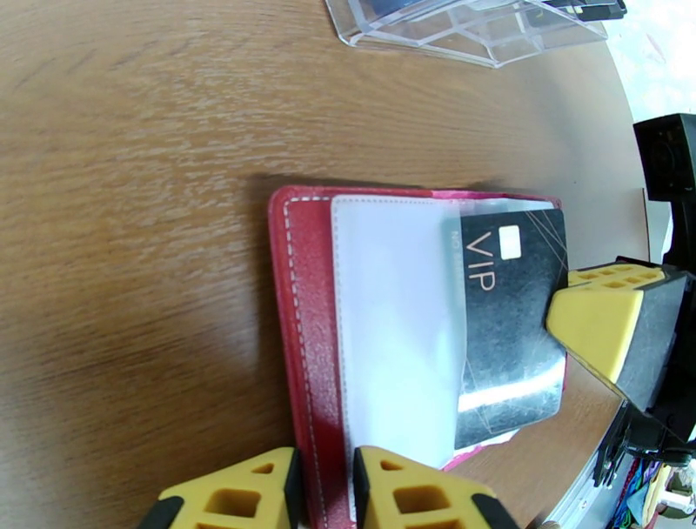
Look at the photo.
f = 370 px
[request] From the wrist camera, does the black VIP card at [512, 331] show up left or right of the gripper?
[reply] Relative to the end effector, the black VIP card at [512, 331] falls on the right.
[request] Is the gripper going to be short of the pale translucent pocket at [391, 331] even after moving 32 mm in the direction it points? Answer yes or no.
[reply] No
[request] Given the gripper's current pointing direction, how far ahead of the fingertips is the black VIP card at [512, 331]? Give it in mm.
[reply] Ignoring sideways offset, the black VIP card at [512, 331] is ahead of the fingertips along the tool axis by 33 mm.
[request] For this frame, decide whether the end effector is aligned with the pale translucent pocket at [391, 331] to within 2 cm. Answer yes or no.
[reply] No
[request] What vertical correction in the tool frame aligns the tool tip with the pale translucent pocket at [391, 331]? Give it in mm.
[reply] The TCP, moving up or down in the gripper's own frame to center on the pale translucent pocket at [391, 331], needs to go 29 mm up.
